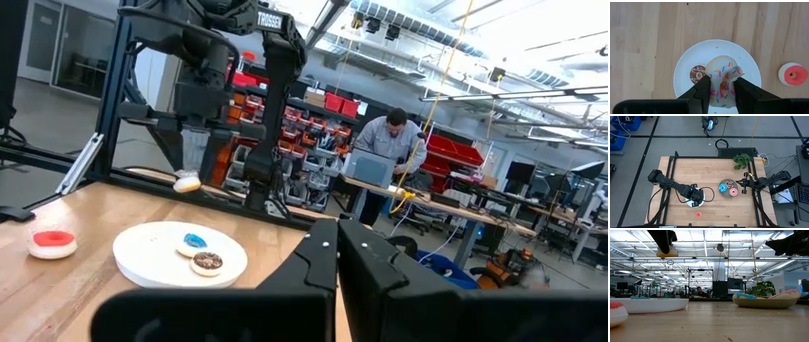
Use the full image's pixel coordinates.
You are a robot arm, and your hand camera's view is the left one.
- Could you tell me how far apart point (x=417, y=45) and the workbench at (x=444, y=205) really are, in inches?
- 116.3 in
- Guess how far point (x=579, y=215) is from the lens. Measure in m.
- 4.001 m
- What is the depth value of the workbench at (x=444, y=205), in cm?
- 243.1 cm
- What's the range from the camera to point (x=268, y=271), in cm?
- 52.4 cm
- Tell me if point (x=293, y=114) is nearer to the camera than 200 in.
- yes
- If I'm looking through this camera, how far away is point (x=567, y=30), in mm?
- 3503 mm
